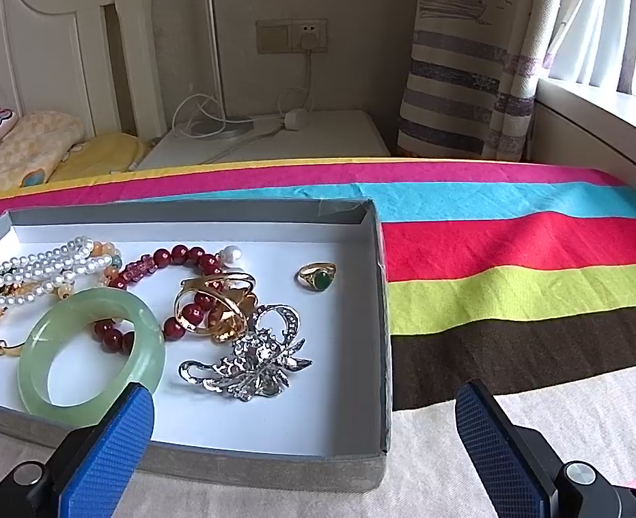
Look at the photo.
[request] Estimate depth: the striped bedspread at (543, 297).
[reply] 23.2cm
[request] Depth of point (144, 382) from the viewer?
[reply] 16.5cm
[request] What is the distance between the camera and point (555, 263)?
[reply] 25.9cm
[request] What's the camera's distance to point (94, 158)?
[reply] 88.1cm
[request] How far from the camera would you say point (463, 260) is?
[reply] 26.6cm
[request] Along the viewing direction, how far away is point (301, 276)?
[reply] 24.5cm
